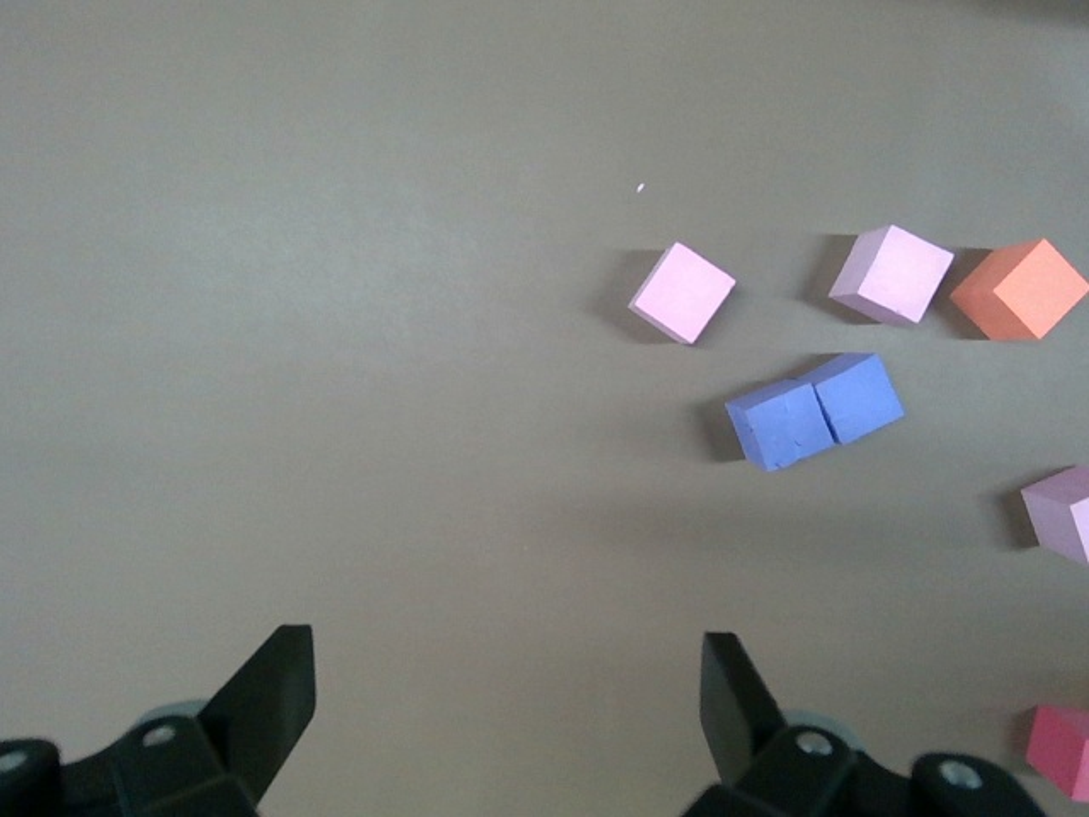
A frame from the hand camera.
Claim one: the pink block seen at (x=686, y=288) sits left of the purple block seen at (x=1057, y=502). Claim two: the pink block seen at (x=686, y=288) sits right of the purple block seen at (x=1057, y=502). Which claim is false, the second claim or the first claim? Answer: the second claim
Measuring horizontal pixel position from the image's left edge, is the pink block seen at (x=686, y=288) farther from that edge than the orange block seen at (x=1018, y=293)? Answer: no
